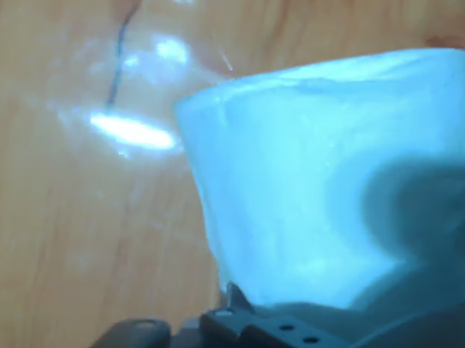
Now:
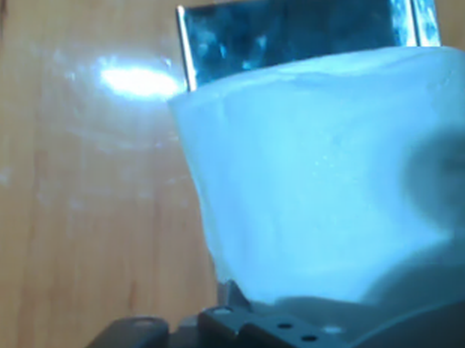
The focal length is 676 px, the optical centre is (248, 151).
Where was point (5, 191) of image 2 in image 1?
[84, 274]
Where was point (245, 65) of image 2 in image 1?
hidden
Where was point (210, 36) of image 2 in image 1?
hidden
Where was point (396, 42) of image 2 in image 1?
out of view
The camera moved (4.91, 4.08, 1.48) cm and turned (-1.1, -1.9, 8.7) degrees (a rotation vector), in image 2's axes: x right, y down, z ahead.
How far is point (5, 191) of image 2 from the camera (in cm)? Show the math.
Same point in image 1: (84, 274)
Lens distortion: small
With the camera's turn undone = (84, 274) rotated by (1.1, 1.9, -8.7) degrees = (127, 281)
Disparity in x = 127 − 5 = 122 px
Pixels from centre = 127 − 248 = -121 px
Depth = (focal length × move right − pixels from centre × move ahead) ÷ disparity = (676 × 4.91 − (-121) × 1.48) ÷ 122 = (3319.16 − (-179.08)) ÷ 122 = 3498.24 ÷ 122 = 28.7 cm
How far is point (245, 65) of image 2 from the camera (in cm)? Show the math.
Same point in image 1: hidden, so can't triangulate
Estimated depth ≈ 27.9 cm
